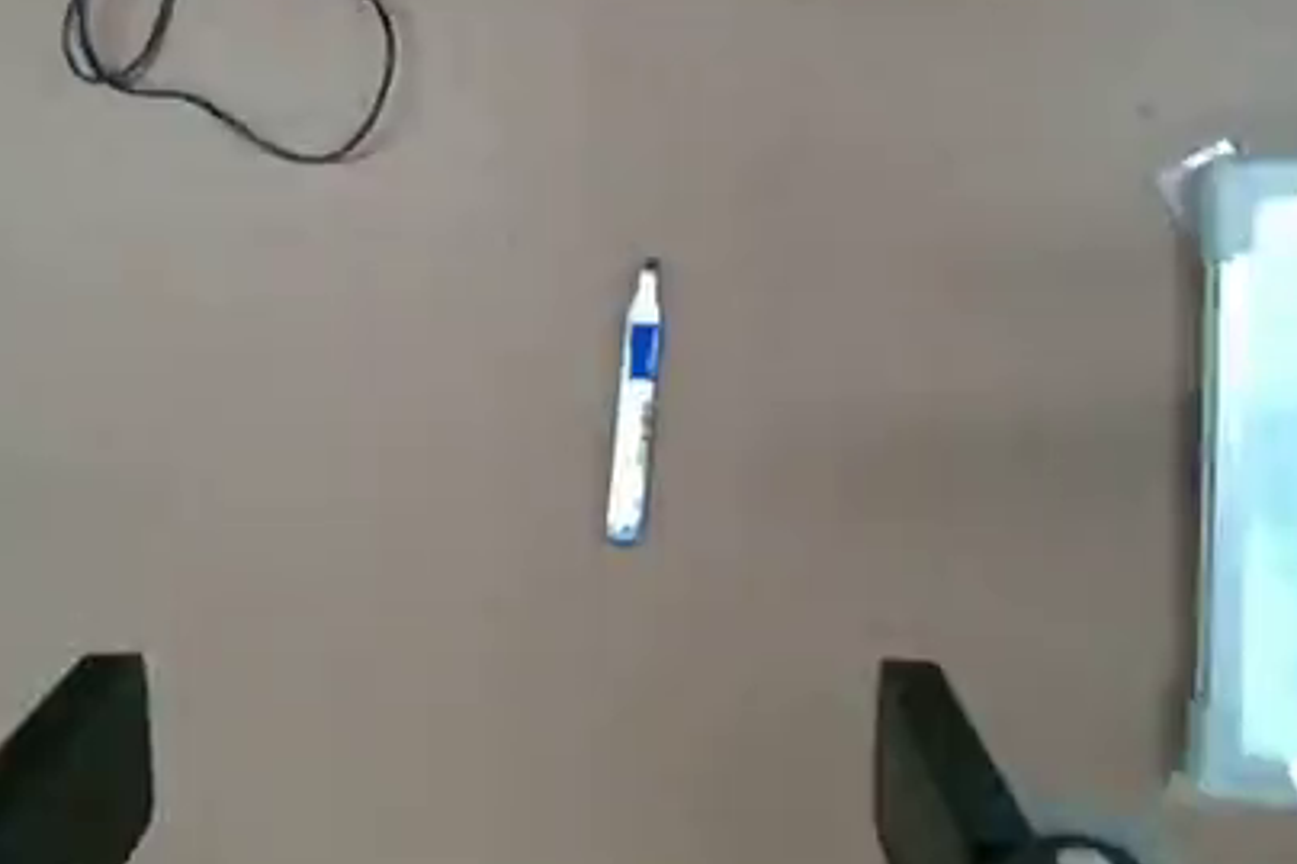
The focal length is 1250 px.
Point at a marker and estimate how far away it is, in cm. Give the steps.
Pixel: (637, 409)
Edges: (624, 545), (649, 260)
Span in the image = sqrt((649 - 624)**2 + (545 - 260)**2) = 286 px
True span ~ 13.6 cm
Distance = focal length * true span / span in the image = 1250 * 13.6 / 286 = 59.4 cm
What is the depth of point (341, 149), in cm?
60.4
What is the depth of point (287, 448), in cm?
61.3
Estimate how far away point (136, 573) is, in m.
0.621
